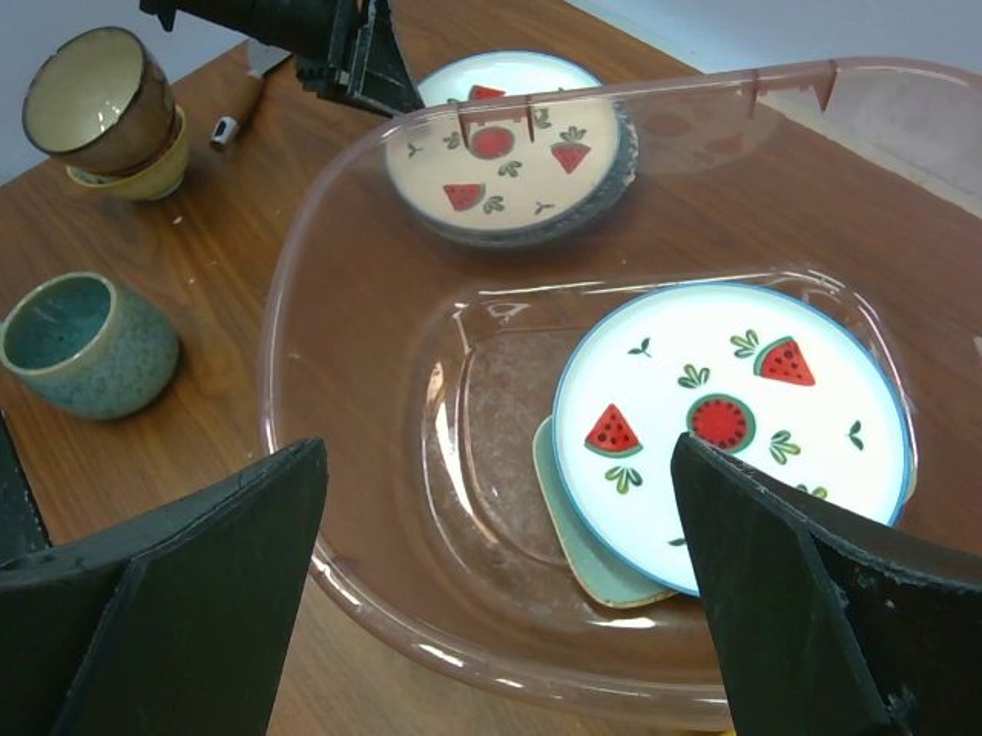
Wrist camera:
Query: If the grey-teal mug at (94, 361) is the target, is a rightward correction in the camera view the wrong move?
Options: yes | no
Result: yes
Query: If the hand sits mid-frame, which side of it, left or right, has less room to spare because of the white watermelon-motif plate at (734, 364)?
Options: right | left
Result: right
Query: Which side of centre, left or right, is the only one the grey-teal mug at (94, 361) is absent from?
Options: left | right
Result: right
